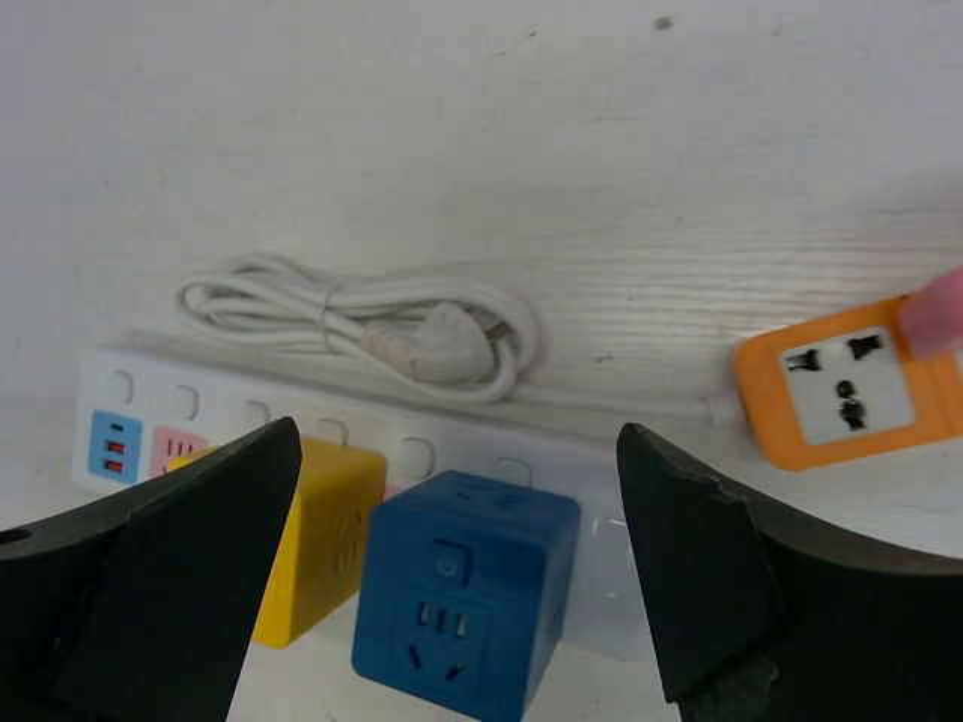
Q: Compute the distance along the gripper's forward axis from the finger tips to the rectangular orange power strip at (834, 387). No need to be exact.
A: 4 centimeters
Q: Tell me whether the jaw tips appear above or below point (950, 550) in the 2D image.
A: Above
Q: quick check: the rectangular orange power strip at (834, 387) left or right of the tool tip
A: Right
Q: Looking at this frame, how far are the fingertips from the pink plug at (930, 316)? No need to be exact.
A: 14 centimeters
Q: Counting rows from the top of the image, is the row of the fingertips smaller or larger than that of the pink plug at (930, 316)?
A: Larger
